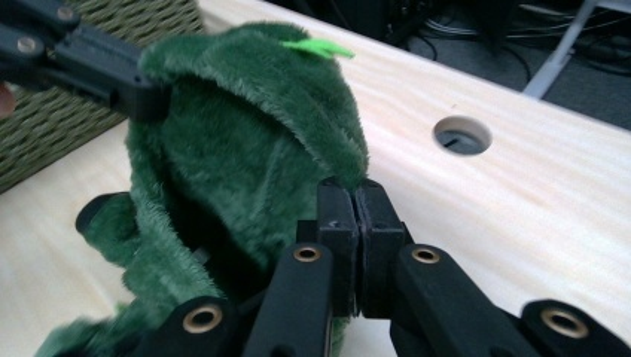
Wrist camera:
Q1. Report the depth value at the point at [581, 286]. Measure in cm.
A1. 20.6 centimeters

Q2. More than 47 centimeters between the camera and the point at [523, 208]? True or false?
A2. False

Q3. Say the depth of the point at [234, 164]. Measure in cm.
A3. 12.6 centimeters

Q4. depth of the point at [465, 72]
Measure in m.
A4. 1.376 meters

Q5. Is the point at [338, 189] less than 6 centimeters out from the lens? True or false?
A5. False

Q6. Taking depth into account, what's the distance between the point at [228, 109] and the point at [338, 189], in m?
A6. 0.063 meters

